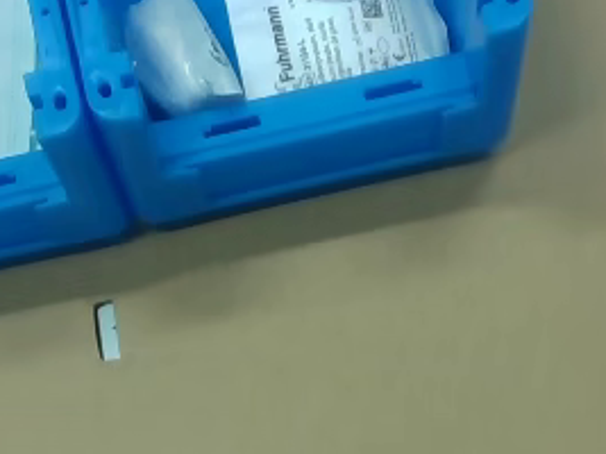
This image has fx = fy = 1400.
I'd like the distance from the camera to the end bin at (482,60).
roughly 484 mm
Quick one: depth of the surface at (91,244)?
roughly 559 mm
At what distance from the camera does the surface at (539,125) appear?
roughly 569 mm
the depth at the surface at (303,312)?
roughly 532 mm
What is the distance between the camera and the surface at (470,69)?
roughly 507 mm
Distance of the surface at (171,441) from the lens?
roughly 506 mm
